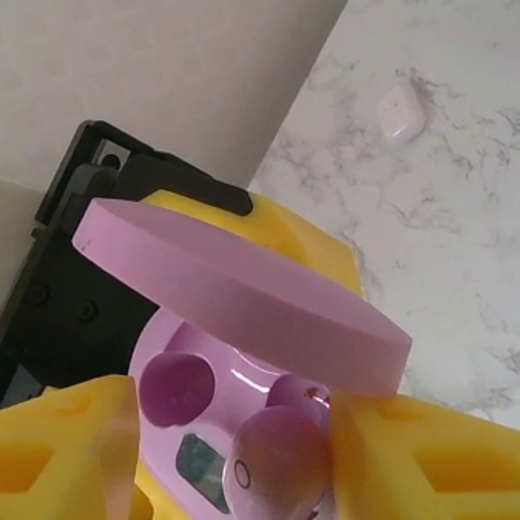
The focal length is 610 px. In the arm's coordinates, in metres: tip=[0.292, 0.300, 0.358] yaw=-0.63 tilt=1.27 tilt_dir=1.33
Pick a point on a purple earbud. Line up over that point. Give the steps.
Purple earbud: pixel (280, 465)
Spot straight below the gripper: (250, 407)
Gap right in the image ≈ 0.005 m
Gap up in the image ≈ -0.009 m
Image right, in the arm's axes = (cos(yaw), sin(yaw)) = (cos(-0.63), sin(-0.63)) = (0.808, -0.589)
Image up, in the arm's axes = (-sin(yaw), cos(yaw)) = (0.589, 0.808)
Move = gap right · image right + gap up · image up = 0.005 · (0.808, -0.589) + (-0.009) · (0.589, 0.808) = (-0.001, -0.010) m
Goal = tip + move = (0.292, 0.300) + (-0.001, -0.010) = (0.291, 0.290) m
Distance to move = √((-0.001)² + (-0.010)²) = 0.010 m
Lined up before the move (within 0.02 m)? 0.010 < 0.02, so yes
